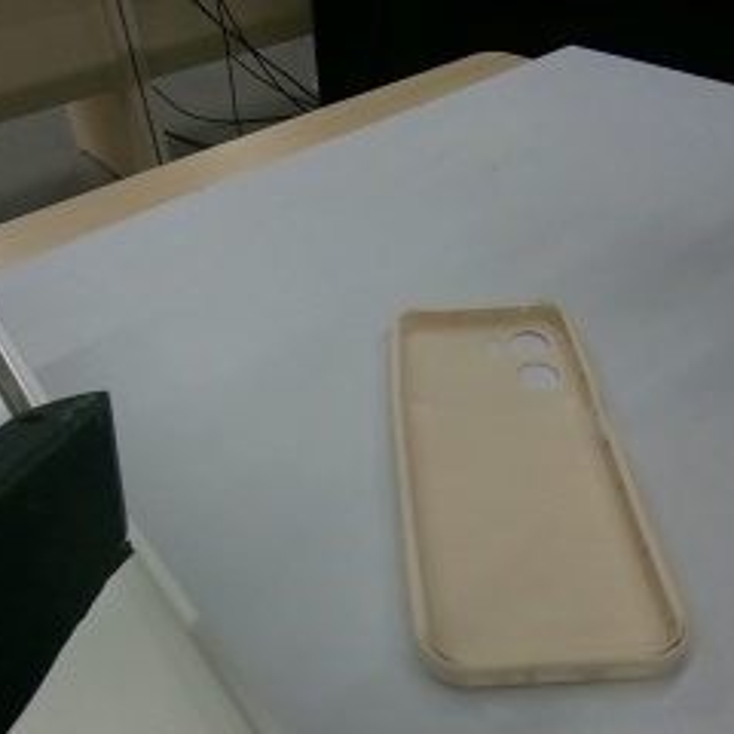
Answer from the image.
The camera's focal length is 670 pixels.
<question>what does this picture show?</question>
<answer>an empty beige phone case lies open side up on a pale covered table, with part of a dark and white object at the left edge and some cables in the background.</answer>
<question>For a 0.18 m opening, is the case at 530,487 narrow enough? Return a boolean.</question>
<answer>True</answer>
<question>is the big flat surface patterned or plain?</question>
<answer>it's plain, with no printed pattern on it.</answer>
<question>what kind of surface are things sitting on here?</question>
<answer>a table with a light wood edge, covered by a pale white or greyish sheet.</answer>
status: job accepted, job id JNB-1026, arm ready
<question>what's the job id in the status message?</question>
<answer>JNB-1026</answer>
